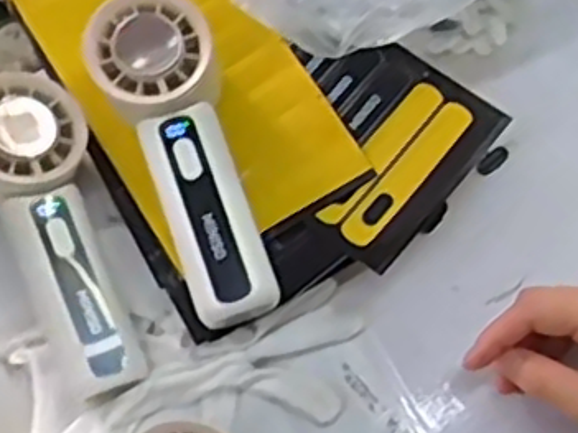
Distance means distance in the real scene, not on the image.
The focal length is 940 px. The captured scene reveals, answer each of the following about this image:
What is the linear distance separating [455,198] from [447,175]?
0.026 m

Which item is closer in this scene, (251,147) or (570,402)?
(570,402)

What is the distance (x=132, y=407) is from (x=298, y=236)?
0.114 m

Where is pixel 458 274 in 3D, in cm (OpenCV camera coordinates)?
(8.9, 3.0, 48.5)

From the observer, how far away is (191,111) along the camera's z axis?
1.489 feet

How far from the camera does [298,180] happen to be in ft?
1.576

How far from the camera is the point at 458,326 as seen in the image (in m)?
0.476

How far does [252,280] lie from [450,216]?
0.122 metres

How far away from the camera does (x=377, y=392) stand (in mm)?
468

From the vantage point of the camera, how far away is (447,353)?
1.555 feet

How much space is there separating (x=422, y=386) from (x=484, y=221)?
3.76 inches

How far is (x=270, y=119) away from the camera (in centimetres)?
48.7

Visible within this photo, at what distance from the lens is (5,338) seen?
486 mm

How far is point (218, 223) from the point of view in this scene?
1.429 ft

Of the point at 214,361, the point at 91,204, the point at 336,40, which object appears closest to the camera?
the point at 336,40

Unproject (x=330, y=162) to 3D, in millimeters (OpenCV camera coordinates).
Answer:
(21, -28, 479)

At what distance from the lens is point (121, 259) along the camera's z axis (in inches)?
19.37

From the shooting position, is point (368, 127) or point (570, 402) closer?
point (570, 402)

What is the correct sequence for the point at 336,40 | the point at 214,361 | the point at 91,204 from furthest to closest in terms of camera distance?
1. the point at 91,204
2. the point at 214,361
3. the point at 336,40

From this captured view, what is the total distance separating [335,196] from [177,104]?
88 millimetres

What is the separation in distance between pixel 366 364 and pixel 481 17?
0.207 m

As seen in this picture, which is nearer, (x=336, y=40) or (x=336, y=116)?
(x=336, y=40)

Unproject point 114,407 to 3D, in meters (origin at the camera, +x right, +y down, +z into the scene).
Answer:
(-0.082, 0.092, 0.463)
